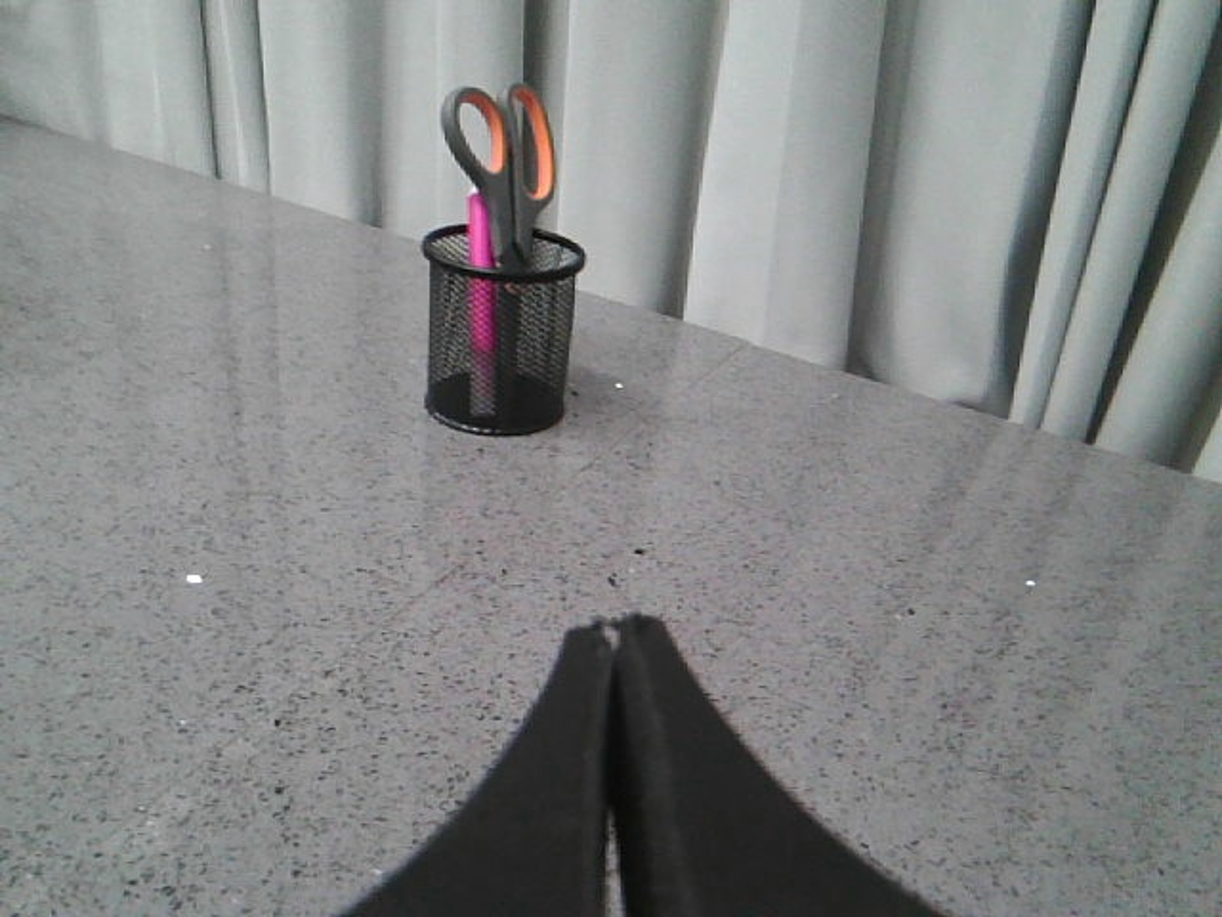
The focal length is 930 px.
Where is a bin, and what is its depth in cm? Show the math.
Pixel: (501, 331)
Edge pixels: (430, 328), (569, 335)
Size in pixels = sqrt((569 - 430)**2 + (335 - 328)**2) = 139 px
Real size ~ 7.7 cm
Distance = focal length * real size / size in pixels = 930 * 7.7 / 139 = 51.5 cm
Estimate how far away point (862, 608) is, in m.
0.420
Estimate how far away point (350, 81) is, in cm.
79.1
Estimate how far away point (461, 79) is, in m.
0.723
